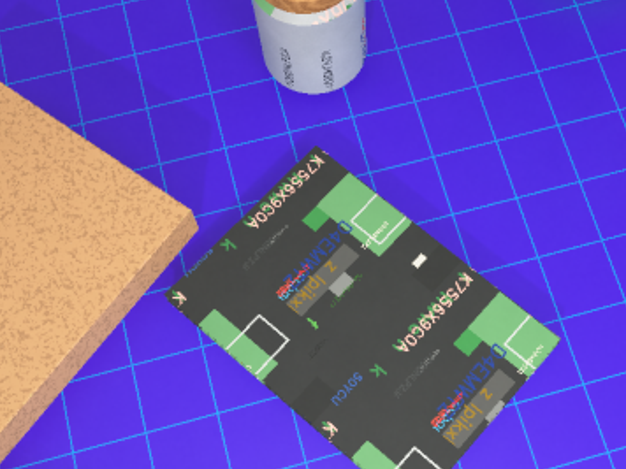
Compared with the surface at x=134, y=245, the surface at x=185, y=2 is farther from the lens by 9.8 centimetres.
In camera coordinates, the book near x=363, y=325 has a depth of 60.2 centimetres.
The camera's distance to the surface at x=391, y=285 comes out to 61.1 centimetres.
The vector from the surface at x=185, y=2 to the book near x=363, y=325 has a length of 25.5 centimetres.
The surface at x=544, y=204 lies at roughly 63.5 centimetres from the camera.
The camera sees the surface at x=572, y=65 at a depth of 67.2 centimetres.
